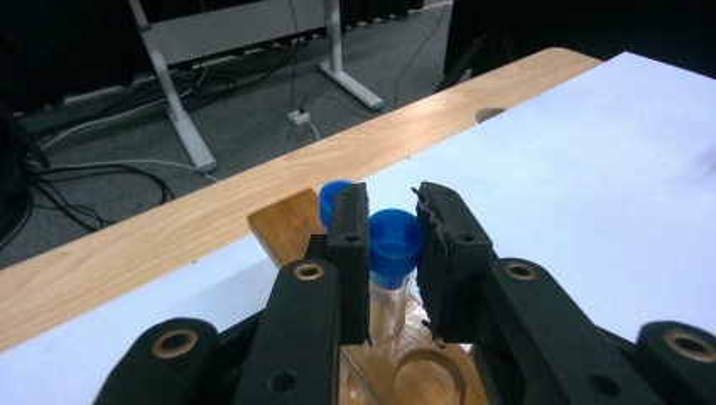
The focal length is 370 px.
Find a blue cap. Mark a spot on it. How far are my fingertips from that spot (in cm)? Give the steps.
Where the fingertips would meet: pixel (391, 224), depth ~ 11.2 cm
Blue cap: pixel (394, 223), depth ~ 9.6 cm
Forward = object depth - fingertip depth = 9.6 - 11.2 = -1.6 cm
Right of the fingertips ~ -0.1 cm
Down from the fingertips ~ -0.1 cm
Distance = sqrt(forward**2 + right**2 + down**2) = sqrt((-1.6)**2 + (-0.1)**2 + (-0.1)**2) = 1.6 cm
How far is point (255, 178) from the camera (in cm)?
35.1
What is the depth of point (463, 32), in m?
1.38
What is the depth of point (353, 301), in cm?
7.9
